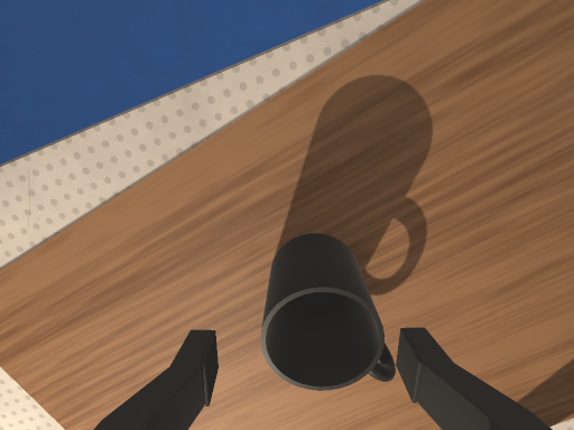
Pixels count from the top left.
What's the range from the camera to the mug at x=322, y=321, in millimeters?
259 millimeters
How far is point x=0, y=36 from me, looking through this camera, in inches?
30.5 inches
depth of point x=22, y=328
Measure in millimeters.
291 millimeters
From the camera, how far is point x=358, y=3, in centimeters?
73.7 centimeters
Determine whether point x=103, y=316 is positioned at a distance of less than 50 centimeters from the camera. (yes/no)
yes
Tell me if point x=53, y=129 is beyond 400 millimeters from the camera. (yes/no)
yes
